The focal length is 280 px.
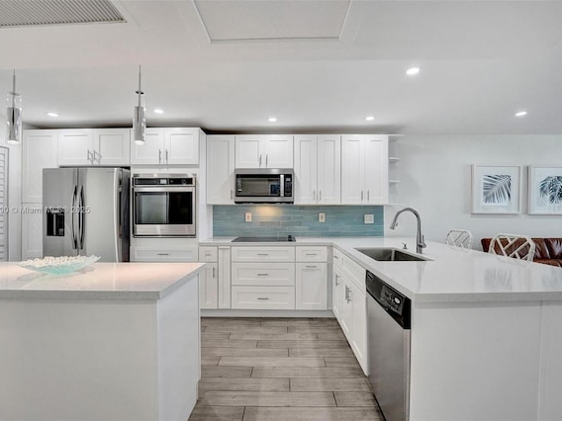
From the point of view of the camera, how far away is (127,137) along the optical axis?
3.35 m

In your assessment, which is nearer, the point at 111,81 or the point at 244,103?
the point at 111,81

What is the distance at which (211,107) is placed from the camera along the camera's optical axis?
292 centimetres

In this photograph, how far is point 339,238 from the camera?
367 centimetres

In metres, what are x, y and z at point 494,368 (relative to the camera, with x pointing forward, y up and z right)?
(1.26, -0.70, 0.94)

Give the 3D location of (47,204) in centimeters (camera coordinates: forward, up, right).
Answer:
(309, 7, -255)

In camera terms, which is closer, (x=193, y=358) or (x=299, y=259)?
(x=193, y=358)

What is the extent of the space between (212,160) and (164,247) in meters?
1.20

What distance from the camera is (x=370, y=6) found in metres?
1.14

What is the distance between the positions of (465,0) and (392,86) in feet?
4.53

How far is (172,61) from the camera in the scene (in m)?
1.57

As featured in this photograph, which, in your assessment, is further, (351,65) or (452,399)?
(351,65)

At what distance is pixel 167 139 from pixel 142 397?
2.76 m

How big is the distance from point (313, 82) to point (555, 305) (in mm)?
2095

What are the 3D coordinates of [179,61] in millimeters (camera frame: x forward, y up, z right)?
(1576, 830, -566)

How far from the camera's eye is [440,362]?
4.11ft

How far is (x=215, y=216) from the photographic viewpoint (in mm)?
3891

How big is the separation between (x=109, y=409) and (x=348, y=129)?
3608 millimetres

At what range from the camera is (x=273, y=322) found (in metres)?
3.19

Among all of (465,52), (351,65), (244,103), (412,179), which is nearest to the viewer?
(465,52)

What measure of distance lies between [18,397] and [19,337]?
29cm

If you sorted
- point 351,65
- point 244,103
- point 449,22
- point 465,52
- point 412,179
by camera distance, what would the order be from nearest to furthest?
point 449,22, point 465,52, point 351,65, point 244,103, point 412,179

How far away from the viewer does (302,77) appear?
7.52 ft
